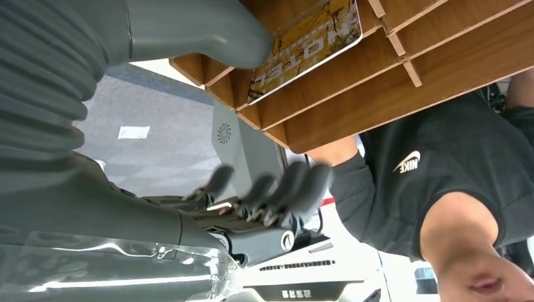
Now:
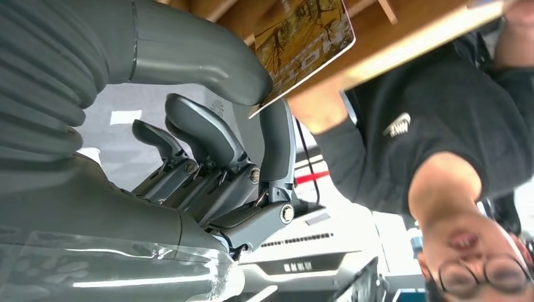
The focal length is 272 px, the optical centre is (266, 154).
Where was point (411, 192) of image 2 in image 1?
[422, 232]
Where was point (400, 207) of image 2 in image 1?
[410, 248]
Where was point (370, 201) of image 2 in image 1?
[379, 241]
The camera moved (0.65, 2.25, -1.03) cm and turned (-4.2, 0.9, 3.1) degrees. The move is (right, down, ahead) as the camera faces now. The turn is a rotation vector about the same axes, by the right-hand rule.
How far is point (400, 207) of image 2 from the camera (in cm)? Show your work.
In image 1: (410, 248)
Lens distortion: small
Without the rotation = (410, 248) rotated by (4.2, -0.9, -3.1) degrees = (406, 218)
Parallax in y = 218 - 207 = 11 px
Pixels from centre = 218 - 154 = 64 px
Depth = (focal length · move down - pixels from centre · move ahead) / parallax = (272 · 2.25 - 64 · (-1.03)) / 11 = (612 - (-65.92)) / 11 = 677.92 / 11 = 61.6 cm
